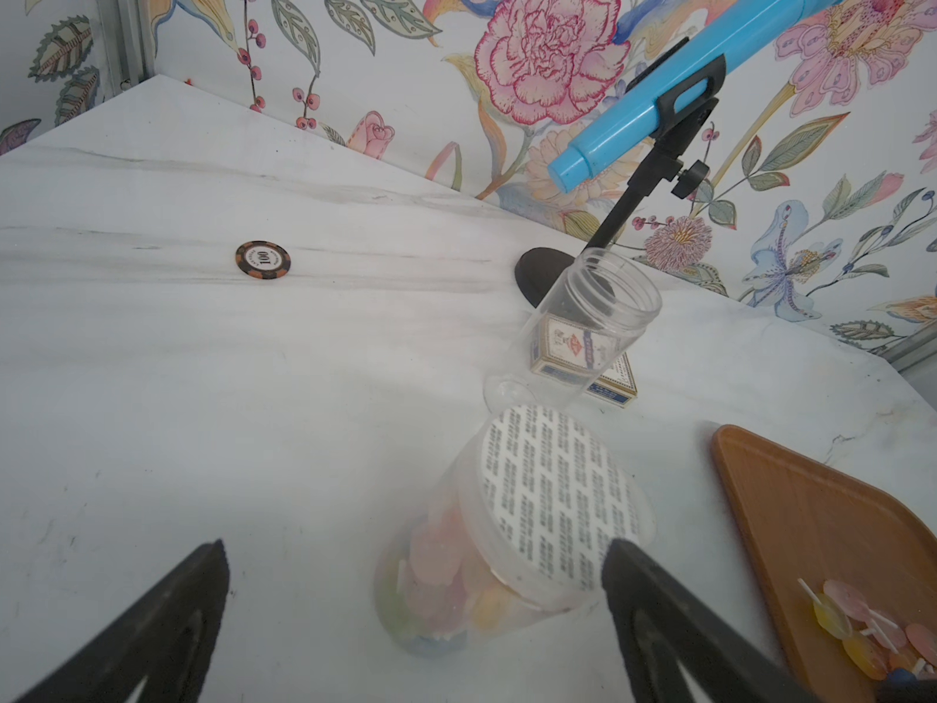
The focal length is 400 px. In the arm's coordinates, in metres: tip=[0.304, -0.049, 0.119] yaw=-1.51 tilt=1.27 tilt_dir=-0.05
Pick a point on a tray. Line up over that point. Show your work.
Tray: pixel (809, 516)
Where the gripper would land: (331, 652)
Gap right in the image ≈ 0.376 m
Gap up in the image ≈ 0.098 m
Image right, in the arm's axes = (cos(yaw), sin(yaw)) = (cos(-1.51), sin(-1.51)) = (0.061, -0.998)
Image up, in the arm's axes = (-sin(yaw), cos(yaw)) = (0.998, 0.061)
Move = gap right * image right + gap up * image up = 0.376 * (0.061, -0.998) + 0.098 * (0.998, 0.061) = (0.121, -0.369) m
New position = tip + move = (0.304, -0.049) + (0.121, -0.369) = (0.425, -0.418) m
Distance to move = sqrt(0.121^2 + (-0.369)^2) = 0.388 m
Lined up already (within 0.02 m)? 0.388 >= 0.02, so no
